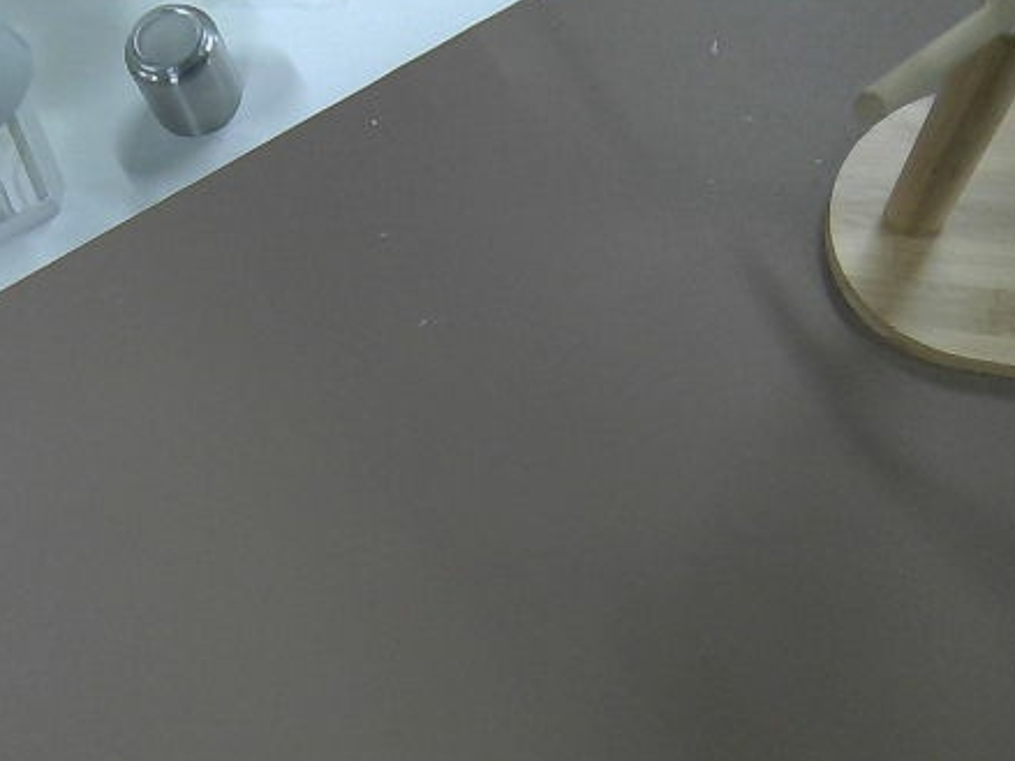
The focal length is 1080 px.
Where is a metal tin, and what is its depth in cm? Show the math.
Location: (181, 68)
Endpoints: (142, 90), (224, 49)
Span in pixels = sqrt((224 - 142)^2 + (90 - 49)^2) = 92 px
Real span ≈ 5.3 cm
Depth = focal length * real span / span in pixels = 1080 * 5.3 / 92 = 62.2 cm
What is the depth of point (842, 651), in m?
0.415
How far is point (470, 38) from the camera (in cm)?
52.2
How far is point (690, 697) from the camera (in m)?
0.419
